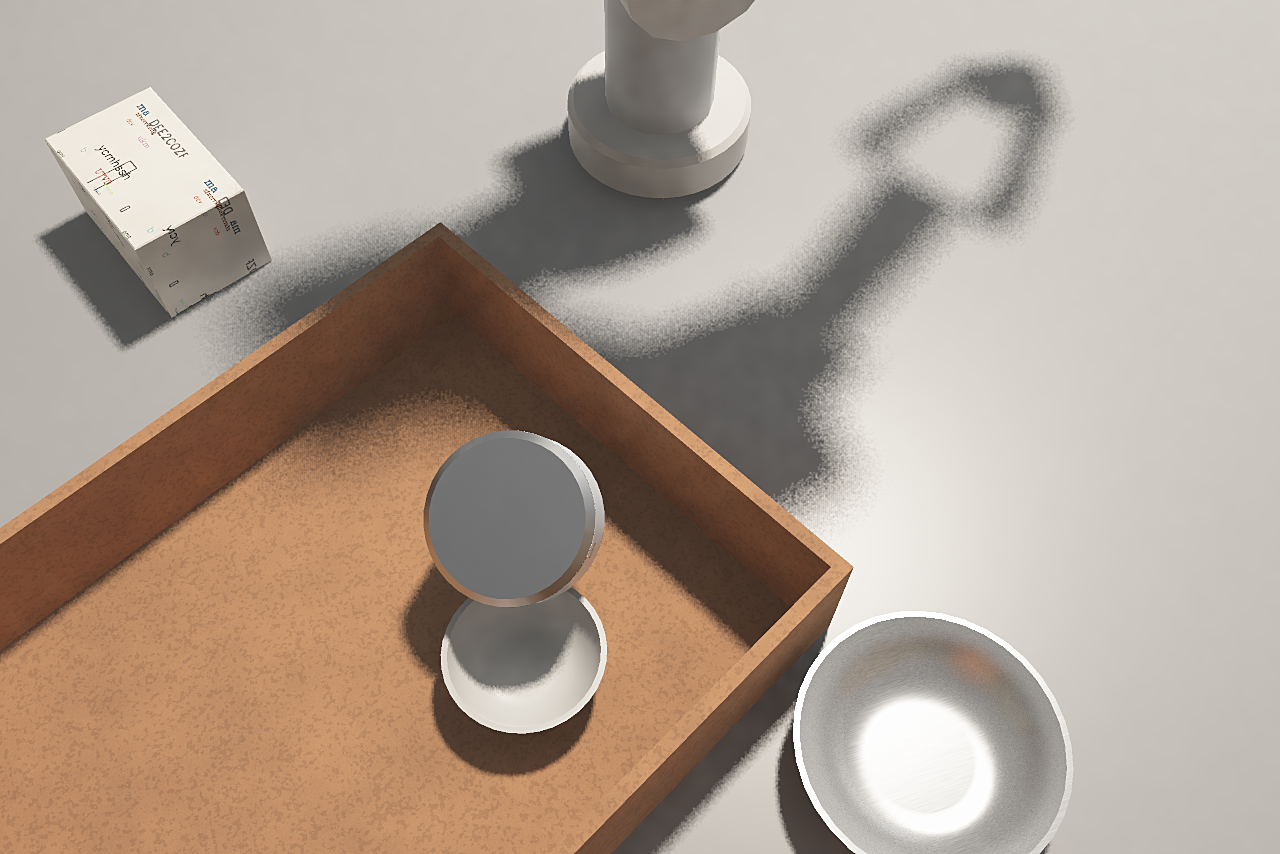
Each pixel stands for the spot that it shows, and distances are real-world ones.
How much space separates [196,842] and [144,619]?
12.2cm

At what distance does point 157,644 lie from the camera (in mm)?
594

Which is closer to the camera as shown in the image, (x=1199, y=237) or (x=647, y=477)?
(x=647, y=477)

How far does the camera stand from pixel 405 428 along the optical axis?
0.66 meters

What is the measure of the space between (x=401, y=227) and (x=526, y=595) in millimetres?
306

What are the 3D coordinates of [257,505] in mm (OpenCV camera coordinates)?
(-211, 43, 637)

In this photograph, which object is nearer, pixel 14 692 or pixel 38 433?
pixel 14 692

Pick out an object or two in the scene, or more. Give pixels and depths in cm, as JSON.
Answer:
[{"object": "can", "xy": [513, 519], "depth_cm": 55.1}, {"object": "box", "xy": [161, 200], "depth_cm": 67.0}]

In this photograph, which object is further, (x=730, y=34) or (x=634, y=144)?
(x=730, y=34)

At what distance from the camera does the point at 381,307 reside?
648mm

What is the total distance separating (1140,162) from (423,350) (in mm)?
499

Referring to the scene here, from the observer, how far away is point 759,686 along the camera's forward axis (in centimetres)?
56.1

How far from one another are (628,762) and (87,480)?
0.30 meters

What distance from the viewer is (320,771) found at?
0.56 m

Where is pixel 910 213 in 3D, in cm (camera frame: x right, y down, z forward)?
(17.8, -14.0, 76.0)

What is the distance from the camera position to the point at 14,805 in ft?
1.81

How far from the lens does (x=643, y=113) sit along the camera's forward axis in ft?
2.40

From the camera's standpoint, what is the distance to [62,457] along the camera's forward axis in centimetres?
65.4
